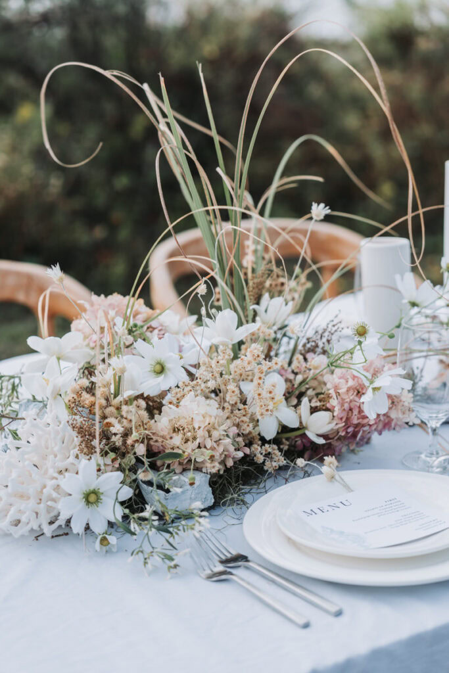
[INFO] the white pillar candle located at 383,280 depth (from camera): 1.714m.
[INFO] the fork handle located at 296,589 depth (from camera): 1.079m.
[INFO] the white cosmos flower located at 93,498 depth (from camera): 1.136m.
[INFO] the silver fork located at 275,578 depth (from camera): 1.099m.
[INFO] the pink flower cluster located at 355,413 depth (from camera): 1.299m.
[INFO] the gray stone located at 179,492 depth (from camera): 1.189m.
